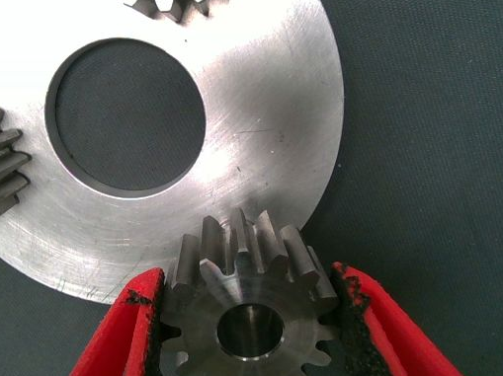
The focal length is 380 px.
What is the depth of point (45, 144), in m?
0.12
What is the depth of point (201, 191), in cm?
12.5
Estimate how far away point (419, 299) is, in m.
0.15
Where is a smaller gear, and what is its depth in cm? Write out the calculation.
Location: (248, 318)
Endpoints: (165, 302), (333, 307)
Span in pixels = √((333 - 165)² + (307 - 302)²) = 168 px
Actual span ≈ 3.7 cm
Depth = focal length · actual span / span in pixels = 380 · 3.7 / 168 = 8.4 cm
